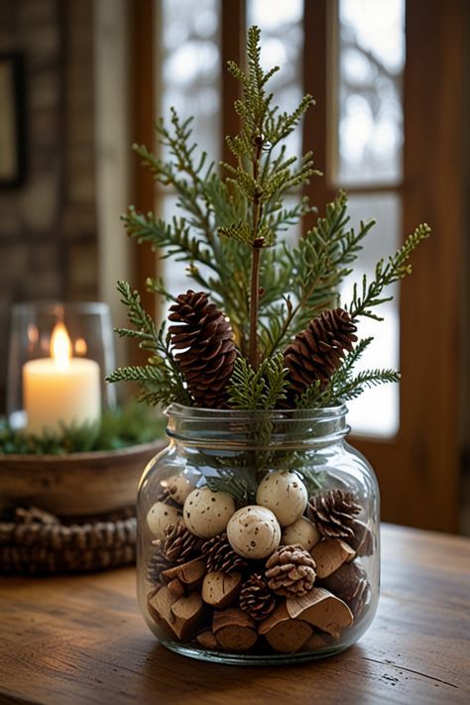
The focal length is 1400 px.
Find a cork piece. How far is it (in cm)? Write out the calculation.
Position in the image: (320, 611)
Endpoints: (287, 600), (353, 621)
Span in the image = √((353 - 287)² + (621 - 600)²) = 69 px
True span ≈ 4.4 cm
Distance from the camera = focal length × true span / span in the image = 1400 × 4.4 / 69 = 89.3 cm
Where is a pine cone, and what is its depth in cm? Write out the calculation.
Position in the image: (202, 347)
Endpoints: (190, 290), (215, 408)
Span in the image = √((215 - 190)² + (408 - 290)²) = 121 px
True span ≈ 7.7 cm
Distance from the camera = focal length × true span / span in the image = 1400 × 7.7 / 121 = 89.1 cm
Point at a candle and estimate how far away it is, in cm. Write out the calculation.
Position in the image: (60, 387)
Endpoints: (56, 430), (62, 323)
Span in the image = √((62 - 56)² + (430 - 323)²) = 107 px
True span ≈ 9.3 cm
Distance from the camera = focal length × true span / span in the image = 1400 × 9.3 / 107 = 121.7 cm
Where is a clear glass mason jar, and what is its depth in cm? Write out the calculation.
Position in the image: (258, 535)
Endpoints: (256, 412), (262, 662)
Span in the image = √((262 - 256)² + (662 - 412)²) = 250 px
True span ≈ 15.9 cm
Distance from the camera = focal length × true span / span in the image = 1400 × 15.9 / 250 = 89.0 cm
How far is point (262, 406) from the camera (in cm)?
89.6
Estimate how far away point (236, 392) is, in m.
0.884
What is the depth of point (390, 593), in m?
1.042
